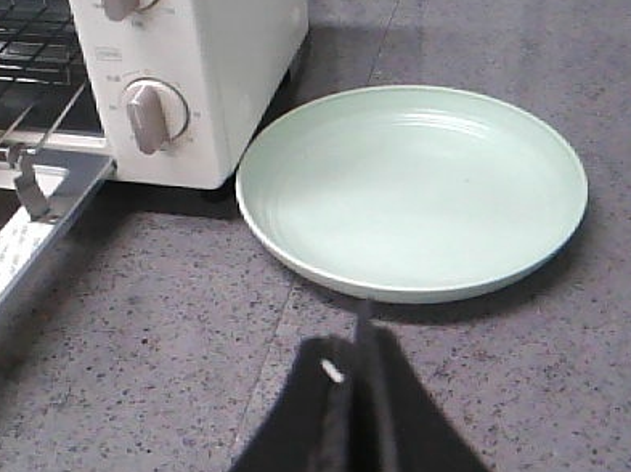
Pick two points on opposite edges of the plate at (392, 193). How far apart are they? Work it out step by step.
Actual size ≈ 18.9 cm
Opposite edges: (238, 194), (586, 194)
Apparent size = 586 − 238 = 348 px
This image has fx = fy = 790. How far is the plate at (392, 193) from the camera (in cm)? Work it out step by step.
Distance = focal length × actual size ÷ apparent size = 790 × 18.9 ÷ 348 = 42.9 cm
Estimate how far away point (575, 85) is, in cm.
57.4
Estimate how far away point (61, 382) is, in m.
0.369
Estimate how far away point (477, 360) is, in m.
0.370
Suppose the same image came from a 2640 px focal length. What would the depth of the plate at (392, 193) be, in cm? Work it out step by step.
Distance = focal length × actual size ÷ apparent size = 2640 × 18.9 ÷ 348 = 143.4 cm
